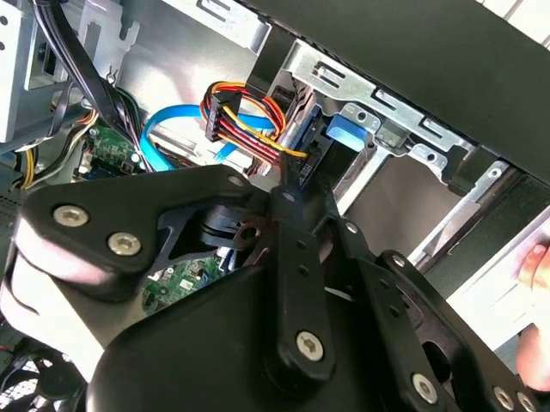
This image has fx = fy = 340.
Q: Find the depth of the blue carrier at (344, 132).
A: 14.0cm
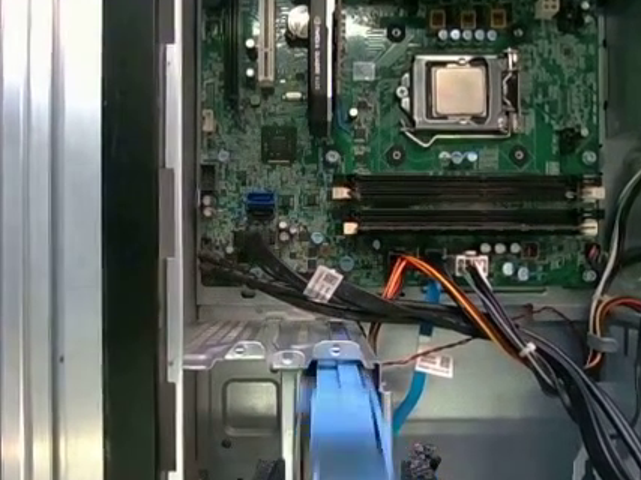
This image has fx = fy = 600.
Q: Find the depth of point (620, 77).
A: 35.8cm
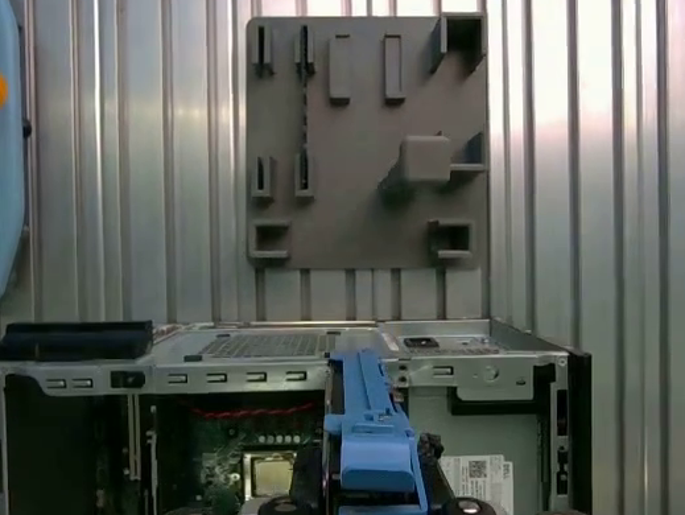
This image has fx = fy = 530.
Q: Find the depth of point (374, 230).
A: 45.2cm
